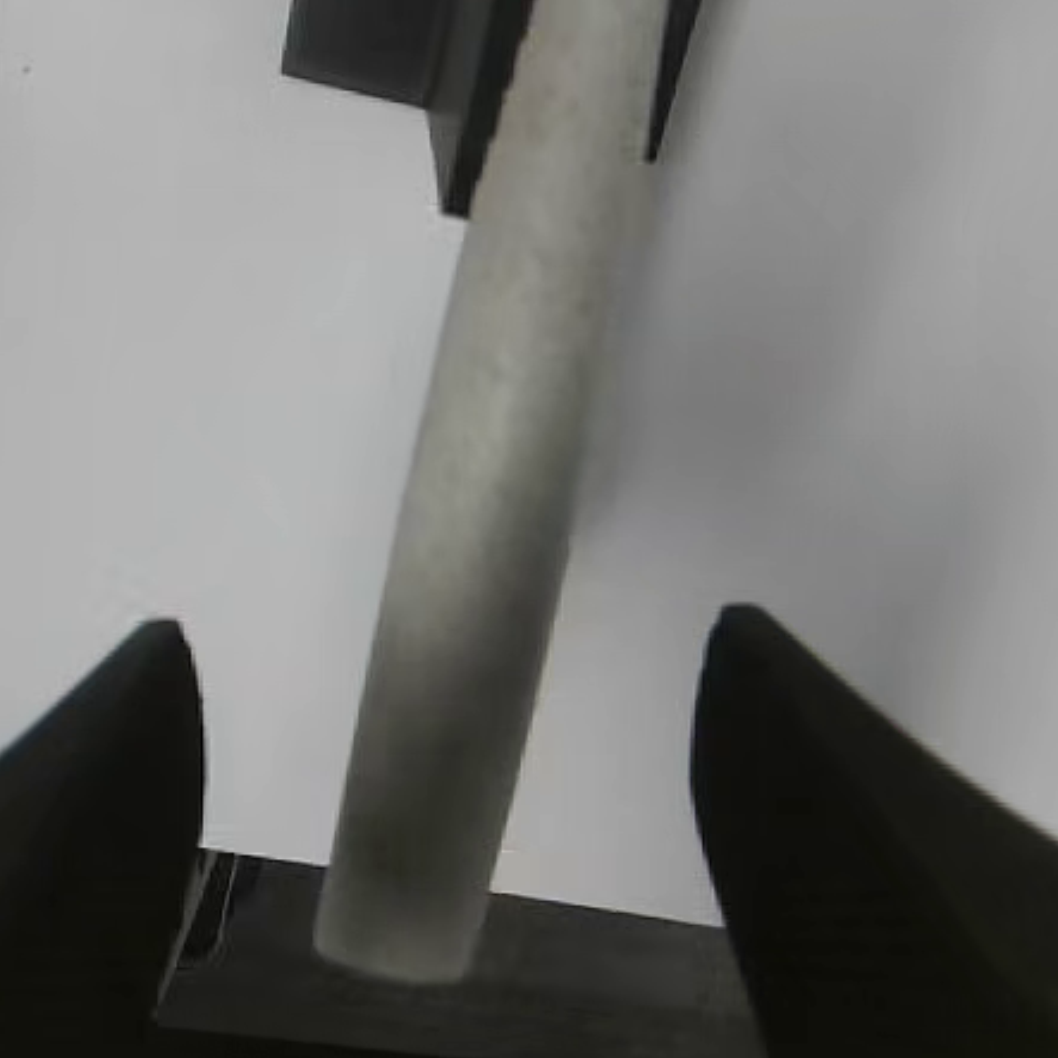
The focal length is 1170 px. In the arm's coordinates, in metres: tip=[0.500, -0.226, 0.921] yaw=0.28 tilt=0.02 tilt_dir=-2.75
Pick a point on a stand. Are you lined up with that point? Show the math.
Stand: at (395, 8)
Spot straight below the gripper: (456, 711)
Offset right in the image ~ -0.012 m
Offset up in the image ~ 0.059 m
Image right, in the arm's axes = (cos(yaw), sin(yaw)) = (cos(0.28), sin(0.28)) = (0.961, 0.276)
Image up, in the arm's axes = (-sin(yaw), cos(yaw)) = (-0.276, 0.961)
Move = offset right * image right + offset up * image up = -0.012 * (0.961, 0.276) + 0.059 * (-0.276, 0.961) = (-0.028, 0.053) m
Goal = tip + move = (0.500, -0.226) + (-0.028, 0.053) = (0.472, -0.173) m
Length of the move = sqrt((-0.028)**2 + 0.053**2) = 0.060 m
Lined up (within 0.02 m)? 0.060 >= 0.02, so no
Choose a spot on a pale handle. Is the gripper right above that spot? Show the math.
Pale handle: at (500, 464)
Spot straight below the gripper: (456, 711)
Offset right in the image ~ 0.005 m
Offset up in the image ~ 0.027 m
Image right, in the arm's axes = (cos(yaw), sin(yaw)) = (cos(0.28), sin(0.28)) = (0.961, 0.276)
Image up, in the arm's axes = (-sin(yaw), cos(yaw)) = (-0.276, 0.961)
Move = offset right * image right + offset up * image up = 0.005 * (0.961, 0.276) + 0.027 * (-0.276, 0.961) = (-0.003, 0.027) m
Goal = tip + move = (0.500, -0.226) + (-0.003, 0.027) = (0.497, -0.199) m
Length of the move = sqrt((-0.003)**2 + 0.027**2) = 0.027 m
Lined up (within 0.02 m)? 0.027 >= 0.02, so no
